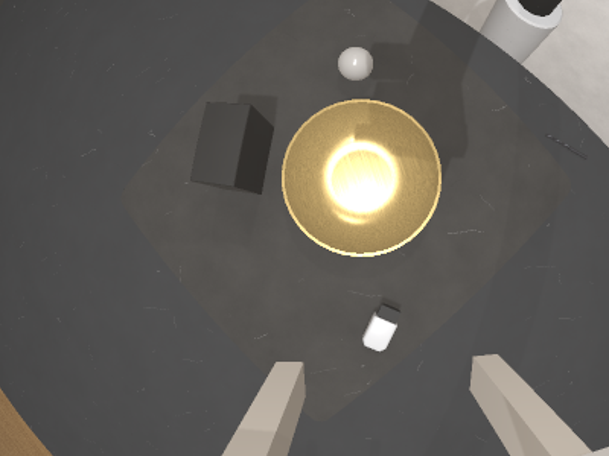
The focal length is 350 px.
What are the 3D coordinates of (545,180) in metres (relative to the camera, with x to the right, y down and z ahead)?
(0.283, -0.061, 0.337)

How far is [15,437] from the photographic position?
4.964 feet

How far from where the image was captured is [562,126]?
1.091 feet

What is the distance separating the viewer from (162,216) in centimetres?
42.7

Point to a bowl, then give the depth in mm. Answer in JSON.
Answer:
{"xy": [361, 178], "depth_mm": 375}

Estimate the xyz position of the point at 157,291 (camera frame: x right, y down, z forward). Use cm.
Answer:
(-19.8, 8.2, 43.2)

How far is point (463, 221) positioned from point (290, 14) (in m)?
0.341

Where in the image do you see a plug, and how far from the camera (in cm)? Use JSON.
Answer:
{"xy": [381, 327], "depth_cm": 35.7}

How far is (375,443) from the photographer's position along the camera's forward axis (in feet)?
1.242

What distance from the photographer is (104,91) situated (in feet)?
1.485

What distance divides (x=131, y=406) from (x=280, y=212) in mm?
388

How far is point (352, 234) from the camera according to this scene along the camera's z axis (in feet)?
1.204

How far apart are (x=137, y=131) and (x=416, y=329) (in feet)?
1.463

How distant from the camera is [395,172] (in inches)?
14.50

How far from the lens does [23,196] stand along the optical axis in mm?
492

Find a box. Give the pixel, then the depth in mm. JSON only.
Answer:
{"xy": [232, 148], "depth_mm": 317}

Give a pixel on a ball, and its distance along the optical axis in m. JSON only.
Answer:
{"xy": [355, 63], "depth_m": 0.342}

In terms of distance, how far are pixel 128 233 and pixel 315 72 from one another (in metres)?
0.323
